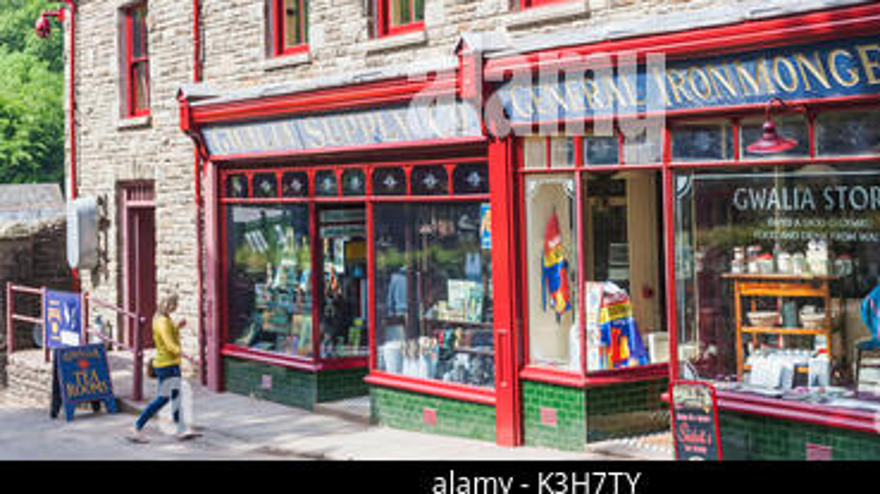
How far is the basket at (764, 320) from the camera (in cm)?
982.4
